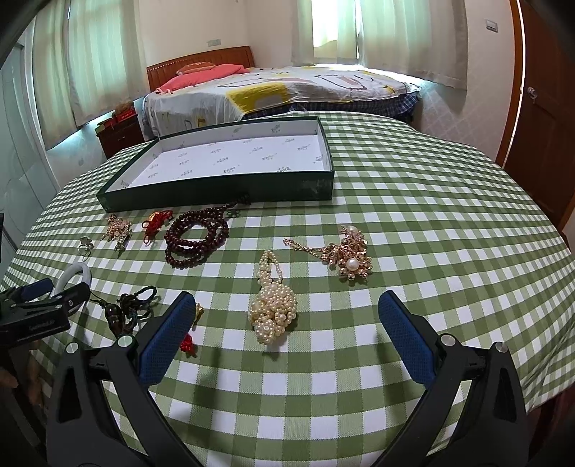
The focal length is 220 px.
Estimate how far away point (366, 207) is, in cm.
21.8
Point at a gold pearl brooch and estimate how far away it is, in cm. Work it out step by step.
Position in the image: (272, 310)
Opposite edges: (256, 295), (296, 303)
Size in the image = √((296 - 256)² + (303 - 295)²) = 41 px
True size ≈ 2.6 cm
Distance = focal length · true size / size in the image = 220 · 2.6 / 41 = 14.0 cm
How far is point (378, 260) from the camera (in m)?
0.17
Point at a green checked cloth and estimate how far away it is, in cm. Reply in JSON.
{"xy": [460, 242], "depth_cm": 17.3}
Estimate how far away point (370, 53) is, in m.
1.21
